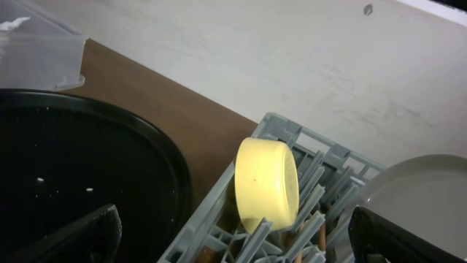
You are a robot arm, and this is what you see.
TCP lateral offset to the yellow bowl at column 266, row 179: 0.035 metres to the right
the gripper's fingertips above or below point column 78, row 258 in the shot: above
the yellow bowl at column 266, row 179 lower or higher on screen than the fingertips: higher
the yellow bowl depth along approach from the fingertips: 0.129 metres
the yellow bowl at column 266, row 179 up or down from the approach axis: down
